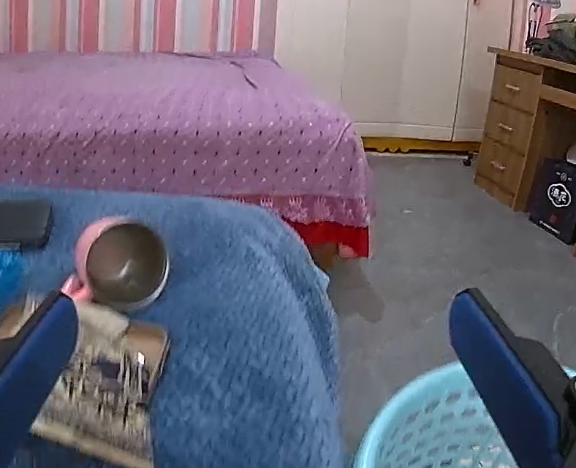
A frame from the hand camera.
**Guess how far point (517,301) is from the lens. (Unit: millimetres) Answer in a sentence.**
The estimated depth of point (517,301) from the camera is 1309 millimetres.

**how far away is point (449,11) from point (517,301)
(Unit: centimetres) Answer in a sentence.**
The straight-line distance between point (517,301) and point (449,11) is 188.3 centimetres.

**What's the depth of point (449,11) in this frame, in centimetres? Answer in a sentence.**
Point (449,11) appears at a camera distance of 235.7 centimetres.

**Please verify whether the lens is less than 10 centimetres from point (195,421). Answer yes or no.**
no

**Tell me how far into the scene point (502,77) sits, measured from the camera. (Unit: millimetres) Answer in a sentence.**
The distance from the camera to point (502,77) is 1975 millimetres.

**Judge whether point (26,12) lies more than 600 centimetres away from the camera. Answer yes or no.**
no

